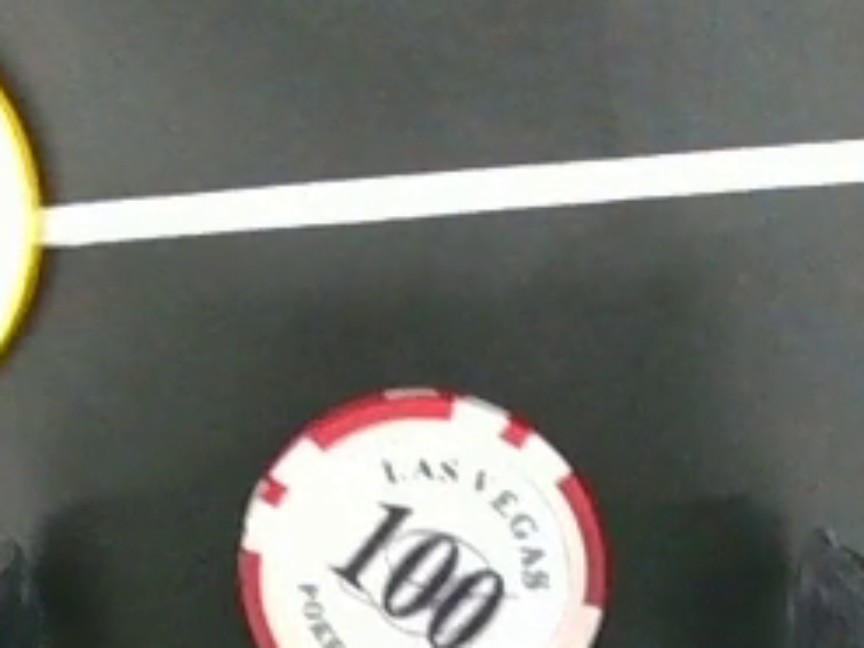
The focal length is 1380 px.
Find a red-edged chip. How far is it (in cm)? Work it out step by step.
Position in the image: (425, 551)
Edge pixels: (239, 569), (603, 569)
Size in pixels = 603 - 239 = 364 px
Actual size ≈ 4.0 cm
Distance = focal length · actual size / size in pixels = 1380 · 4.0 / 364 = 15.2 cm
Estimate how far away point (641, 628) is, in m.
0.16
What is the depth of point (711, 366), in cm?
15.4
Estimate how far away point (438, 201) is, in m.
0.15
